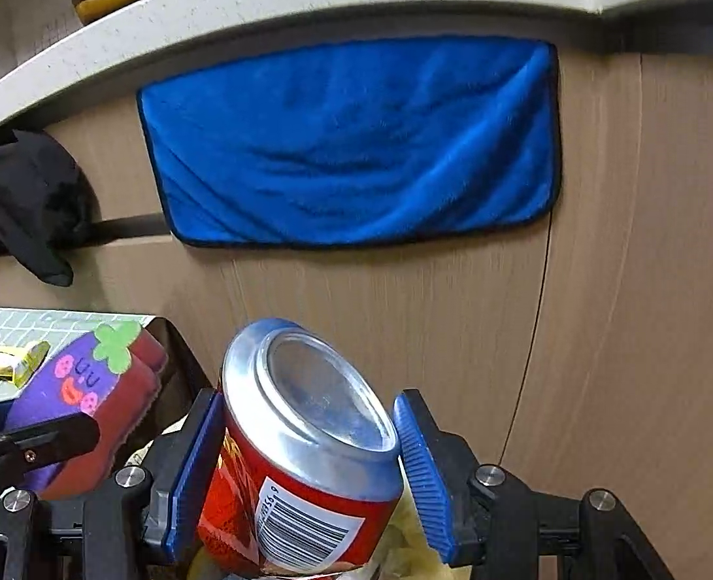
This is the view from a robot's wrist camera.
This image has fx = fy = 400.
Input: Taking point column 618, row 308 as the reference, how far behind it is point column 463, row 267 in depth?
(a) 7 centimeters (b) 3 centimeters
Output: a
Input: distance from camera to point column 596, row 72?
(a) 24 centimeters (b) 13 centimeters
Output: a
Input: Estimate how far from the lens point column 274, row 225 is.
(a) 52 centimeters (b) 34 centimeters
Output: b
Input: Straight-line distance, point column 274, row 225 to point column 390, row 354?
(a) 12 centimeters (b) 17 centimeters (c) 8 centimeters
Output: b
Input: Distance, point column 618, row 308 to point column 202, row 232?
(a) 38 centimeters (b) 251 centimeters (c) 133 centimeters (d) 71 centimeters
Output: a
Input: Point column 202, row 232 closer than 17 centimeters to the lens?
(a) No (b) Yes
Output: a
